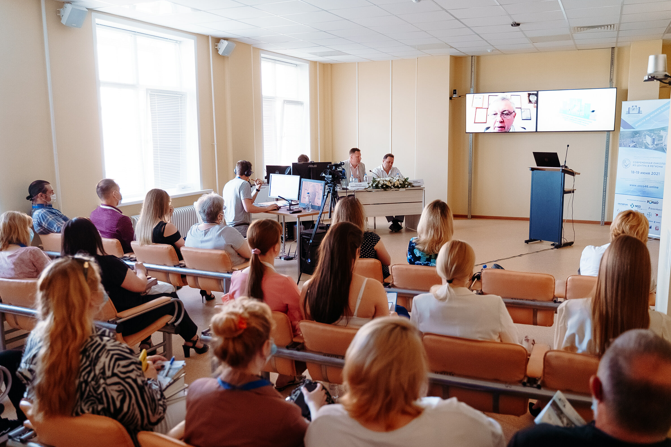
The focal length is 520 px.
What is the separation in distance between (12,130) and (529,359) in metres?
5.10

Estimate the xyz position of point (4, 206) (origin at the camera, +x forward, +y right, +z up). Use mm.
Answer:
(5068, -3213, 170)

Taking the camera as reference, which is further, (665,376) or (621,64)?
(621,64)

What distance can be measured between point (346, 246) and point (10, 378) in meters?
1.63

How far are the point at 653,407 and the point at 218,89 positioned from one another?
7577mm

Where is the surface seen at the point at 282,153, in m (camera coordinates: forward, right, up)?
(9.72, -0.99, 1.30)

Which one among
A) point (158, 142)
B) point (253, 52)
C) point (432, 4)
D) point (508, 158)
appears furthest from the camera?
point (508, 158)

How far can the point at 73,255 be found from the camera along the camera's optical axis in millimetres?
2709

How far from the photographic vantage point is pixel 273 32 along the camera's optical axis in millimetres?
7371

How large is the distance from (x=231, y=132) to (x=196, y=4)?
2.55m

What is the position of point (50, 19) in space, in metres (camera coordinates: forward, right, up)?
(5.41, -2.95, 2.12)

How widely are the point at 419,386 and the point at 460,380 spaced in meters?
0.87

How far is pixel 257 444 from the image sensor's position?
1439mm

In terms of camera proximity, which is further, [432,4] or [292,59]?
[292,59]

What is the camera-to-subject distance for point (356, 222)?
12.0 ft

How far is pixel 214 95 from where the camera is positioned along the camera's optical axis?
25.4 feet

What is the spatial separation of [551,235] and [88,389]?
7.00m

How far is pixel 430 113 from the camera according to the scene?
998cm

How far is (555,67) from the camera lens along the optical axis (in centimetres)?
942

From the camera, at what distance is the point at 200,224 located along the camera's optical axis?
4.42m

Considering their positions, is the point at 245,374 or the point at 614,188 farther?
the point at 614,188

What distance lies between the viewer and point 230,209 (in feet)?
20.5

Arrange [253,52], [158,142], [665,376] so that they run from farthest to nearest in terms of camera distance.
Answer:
[253,52] > [158,142] > [665,376]
